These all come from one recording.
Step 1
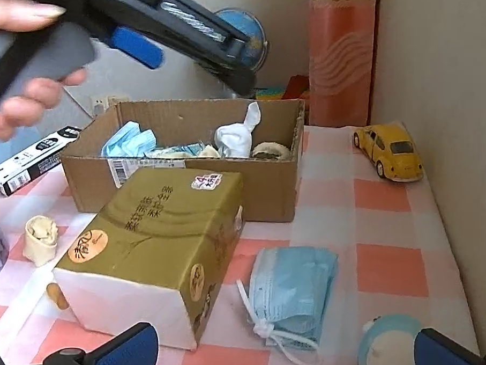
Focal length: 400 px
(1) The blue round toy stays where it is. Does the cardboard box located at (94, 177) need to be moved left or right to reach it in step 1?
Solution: Right.
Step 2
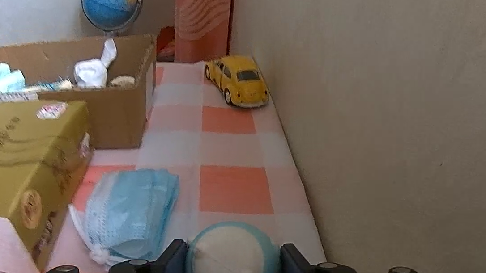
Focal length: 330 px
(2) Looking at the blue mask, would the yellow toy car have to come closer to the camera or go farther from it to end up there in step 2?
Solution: Closer.
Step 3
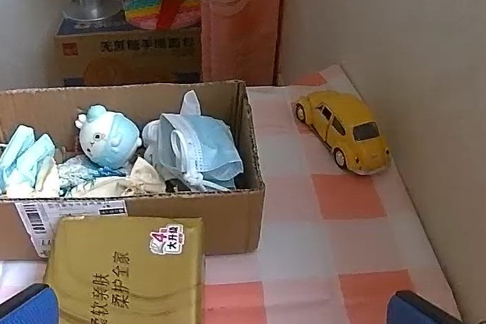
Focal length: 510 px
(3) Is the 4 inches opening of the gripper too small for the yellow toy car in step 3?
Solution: No.
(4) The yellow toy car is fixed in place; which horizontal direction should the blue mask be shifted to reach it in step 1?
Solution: Right.
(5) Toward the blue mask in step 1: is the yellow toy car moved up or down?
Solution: Down.
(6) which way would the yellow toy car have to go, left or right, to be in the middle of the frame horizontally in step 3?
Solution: Left.
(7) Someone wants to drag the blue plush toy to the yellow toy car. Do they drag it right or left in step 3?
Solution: Right.
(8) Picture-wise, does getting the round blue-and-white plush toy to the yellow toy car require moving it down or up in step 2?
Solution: Up.
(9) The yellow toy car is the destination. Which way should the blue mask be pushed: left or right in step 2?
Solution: Right.
